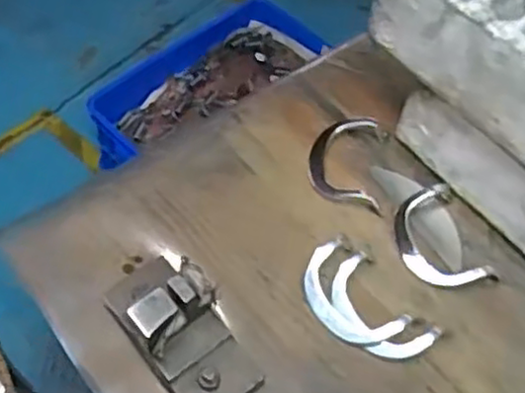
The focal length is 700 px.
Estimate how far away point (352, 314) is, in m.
0.558
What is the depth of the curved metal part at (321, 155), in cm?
65.3
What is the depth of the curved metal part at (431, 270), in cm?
61.1
